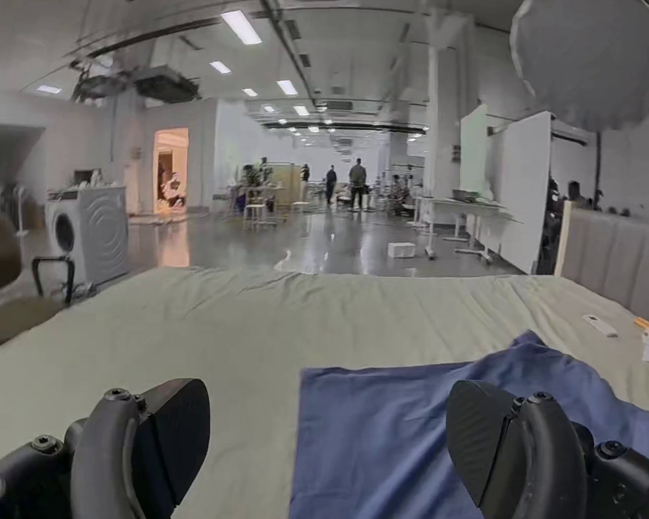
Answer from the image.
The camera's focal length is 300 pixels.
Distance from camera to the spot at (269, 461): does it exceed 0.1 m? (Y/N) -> Y.
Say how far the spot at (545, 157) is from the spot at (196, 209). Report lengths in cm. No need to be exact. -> 722
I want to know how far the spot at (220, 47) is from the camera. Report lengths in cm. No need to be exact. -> 615
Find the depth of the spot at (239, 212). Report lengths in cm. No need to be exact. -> 638
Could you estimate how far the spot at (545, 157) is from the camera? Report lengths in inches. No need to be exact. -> 91
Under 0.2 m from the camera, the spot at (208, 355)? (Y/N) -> N.
